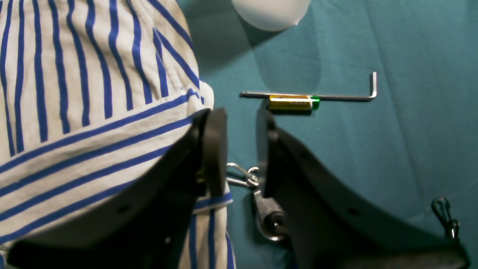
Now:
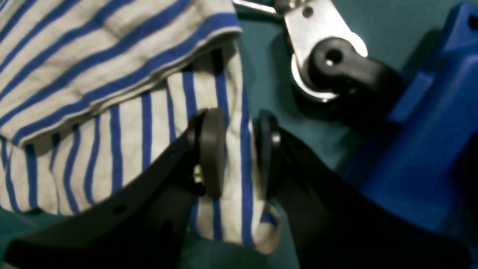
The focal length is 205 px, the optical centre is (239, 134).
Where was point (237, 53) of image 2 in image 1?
[225, 206]
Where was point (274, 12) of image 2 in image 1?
[246, 184]
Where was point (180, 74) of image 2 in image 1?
hidden
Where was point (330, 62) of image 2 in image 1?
[277, 224]
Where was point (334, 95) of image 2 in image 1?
[278, 238]
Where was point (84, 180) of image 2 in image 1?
out of view
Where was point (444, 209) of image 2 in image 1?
out of view
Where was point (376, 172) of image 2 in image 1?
out of view
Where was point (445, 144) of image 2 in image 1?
out of view
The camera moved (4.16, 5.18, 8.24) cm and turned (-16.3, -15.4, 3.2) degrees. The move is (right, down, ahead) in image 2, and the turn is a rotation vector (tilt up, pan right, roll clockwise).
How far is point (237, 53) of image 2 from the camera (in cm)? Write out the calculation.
Same point in image 1: (225, 206)
Lens distortion: small
Corrected for the turn = (225, 206) rotated by (16.3, 15.4, -3.2) degrees = (283, 145)
Shift in y = 145 - 53 = 92 px
Pixels from centre = 145 - 134 = 11 px
Depth = (focal length * move down - pixels from centre * move ahead) / shift = (205 * 5.18 - 11 * 8.24) / 92 = (1061.9 - 90.64) / 92 = 971.26 / 92 = 10.6 cm
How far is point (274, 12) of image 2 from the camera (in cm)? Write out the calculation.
Same point in image 1: (246, 184)
Lens distortion: small
Corrected for the turn = (246, 184) rotated by (16.3, 15.4, -3.2) degrees = (304, 123)
Shift in y = 123 - 12 = 111 px
Pixels from centre = 123 - 134 = -11 px
Depth = (focal length * move down - pixels from centre * move ahead) / shift = (205 * 5.18 - (-11) * 8.24) / 111 = (1061.9 - (-90.64)) / 111 = 1152.54 / 111 = 10.4 cm
